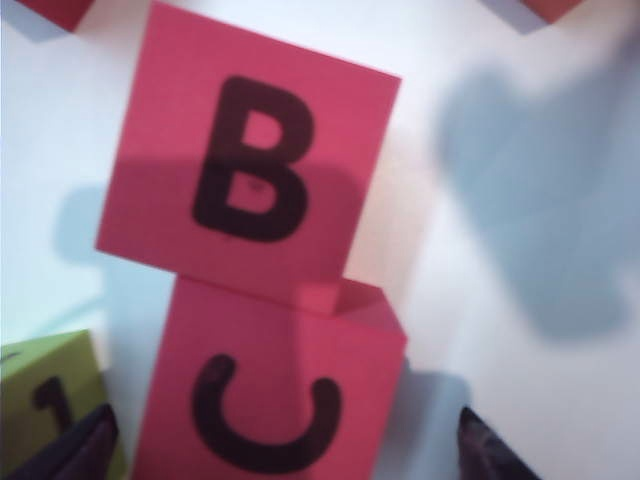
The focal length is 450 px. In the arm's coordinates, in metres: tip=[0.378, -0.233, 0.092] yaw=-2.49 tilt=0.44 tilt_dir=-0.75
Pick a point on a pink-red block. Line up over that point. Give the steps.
Pink-red block: at (267, 390)
Spot straight below the gripper: (285, 417)
Gap right in the picture ≈ -0.004 m
Gap up in the picture ≈ 0.007 m
Picture right, in the arm's axes = (cos(yaw), sin(yaw)) = (cos(-2.49), sin(-2.49)) = (-0.795, -0.606)
Picture up, in the arm's axes = (-sin(yaw), cos(yaw)) = (0.606, -0.795)
Move = gap right × picture right + gap up × picture up = -0.004 × (-0.795, -0.606) + 0.007 × (0.606, -0.795) = (0.007, -0.003) m
Target = tip + move = (0.378, -0.233) + (0.007, -0.003) = (0.385, -0.236) m
Length of the move = √(0.007² + (-0.003)²) = 0.008 m
Lined up to begin with (within 0.02 m)? 0.008 < 0.02, so yes
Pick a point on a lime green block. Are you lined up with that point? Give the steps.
Lime green block: at (52, 385)
Spot straight below the gripper: (285, 417)
Gap right in the picture ≈ -0.068 m
Gap up in the picture ≈ -0.006 m (as if seen from straight overhead; perspective puts the point's pixel above the landing spot)
Picture right, in the arm's axes = (cos(yaw), sin(yaw)) = (cos(-2.49), sin(-2.49)) = (-0.795, -0.606)
Picture up, in the arm's axes = (-sin(yaw), cos(yaw)) = (0.606, -0.795)
Move = gap right × picture right + gap up × picture up = -0.068 × (-0.795, -0.606) + (-0.006) × (0.606, -0.795) = (0.050, 0.046) m
Target = tip + move = (0.378, -0.233) + (0.050, 0.046) = (0.428, -0.187) m
Length of the move = √(0.050² + 0.046²) = 0.068 m
Lined up (within 0.02 m)? 0.068 ≥ 0.02, so no
